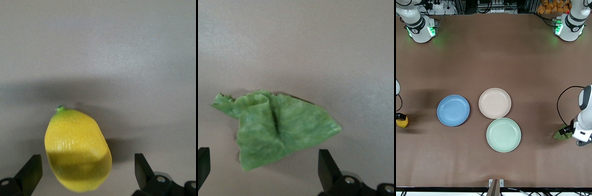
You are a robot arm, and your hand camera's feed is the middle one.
With respect to the gripper tips, the lateral displacement of the leaf at 279,129 is 0.6 inches right.
The along-axis distance from the fingertips to the leaf at 279,129 works out to 1.8 inches.
From the hand camera's perspective, the leaf at 279,129 is offset from the gripper centerline by 0.5 inches up.
